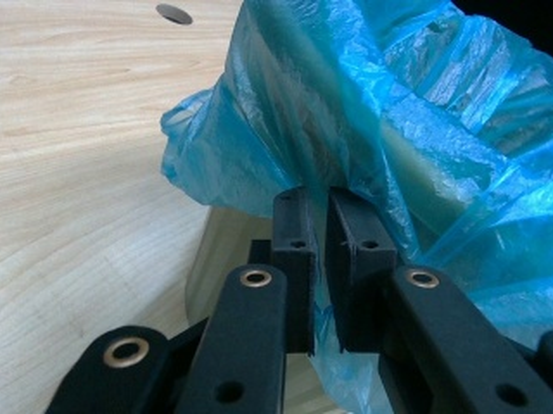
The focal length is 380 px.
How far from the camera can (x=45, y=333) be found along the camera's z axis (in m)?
0.21

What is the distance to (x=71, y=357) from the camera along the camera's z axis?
0.21m

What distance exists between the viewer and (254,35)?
127mm

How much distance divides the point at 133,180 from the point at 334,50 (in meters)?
0.24

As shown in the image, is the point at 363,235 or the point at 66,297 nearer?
the point at 363,235

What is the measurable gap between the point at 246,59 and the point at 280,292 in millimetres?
99

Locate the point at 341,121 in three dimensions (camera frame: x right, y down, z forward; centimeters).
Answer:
(1.7, -2.3, 10.0)

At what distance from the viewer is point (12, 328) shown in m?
0.20

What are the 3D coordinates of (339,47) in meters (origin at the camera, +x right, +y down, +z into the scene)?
(0.017, -0.044, 0.102)

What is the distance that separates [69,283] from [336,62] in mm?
212

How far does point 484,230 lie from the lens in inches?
3.66

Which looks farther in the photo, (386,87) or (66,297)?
(66,297)

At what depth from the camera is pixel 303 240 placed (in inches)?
3.25

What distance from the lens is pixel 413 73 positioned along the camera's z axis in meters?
0.20

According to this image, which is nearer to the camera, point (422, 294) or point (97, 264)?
point (422, 294)

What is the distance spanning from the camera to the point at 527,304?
9.3 centimetres

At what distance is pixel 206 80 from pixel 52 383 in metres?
0.35

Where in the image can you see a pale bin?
(213, 259)
